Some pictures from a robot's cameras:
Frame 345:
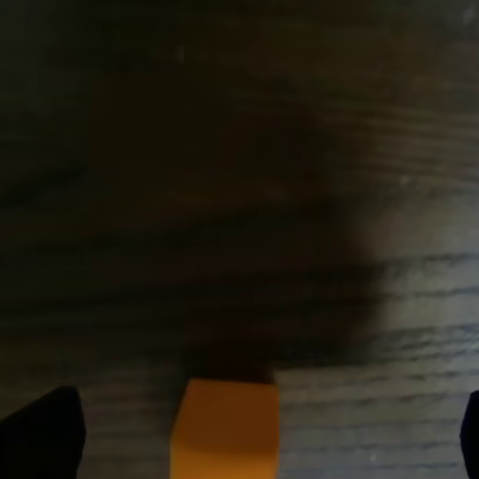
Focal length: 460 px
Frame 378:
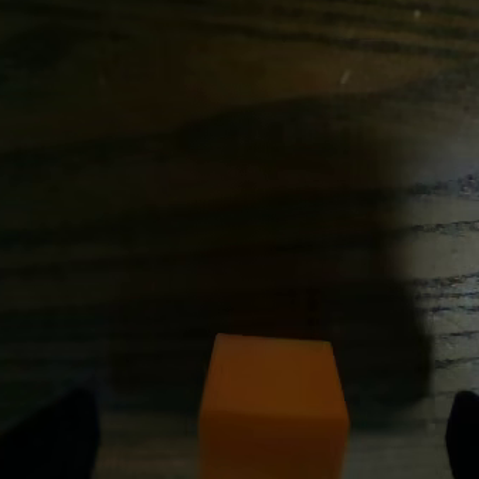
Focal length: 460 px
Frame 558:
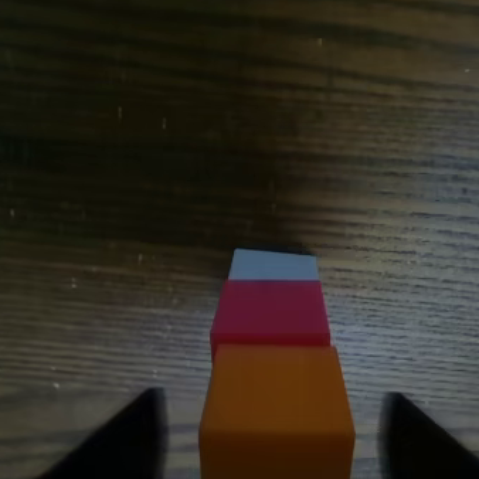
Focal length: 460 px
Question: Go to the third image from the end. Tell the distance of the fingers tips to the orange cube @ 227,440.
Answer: 0.017 metres

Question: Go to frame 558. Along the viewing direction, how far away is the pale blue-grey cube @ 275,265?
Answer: 0.140 metres

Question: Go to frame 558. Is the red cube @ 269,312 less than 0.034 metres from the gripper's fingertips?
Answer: yes

